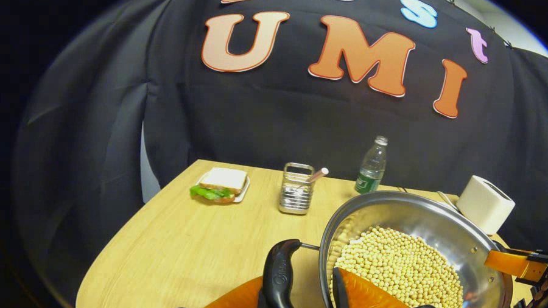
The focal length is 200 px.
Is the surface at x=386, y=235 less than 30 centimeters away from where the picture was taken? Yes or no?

yes

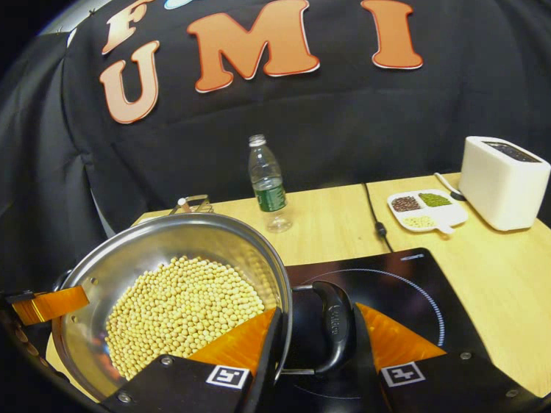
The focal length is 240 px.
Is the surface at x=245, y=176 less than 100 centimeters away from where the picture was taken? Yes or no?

yes

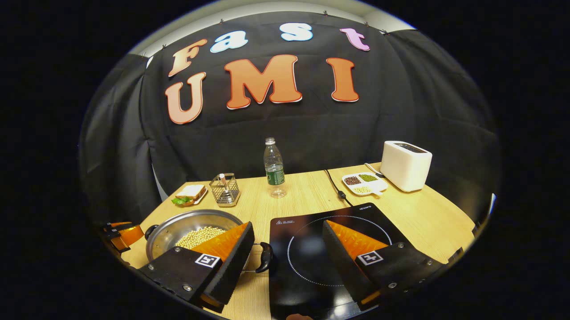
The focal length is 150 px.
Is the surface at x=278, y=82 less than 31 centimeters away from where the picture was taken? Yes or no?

no

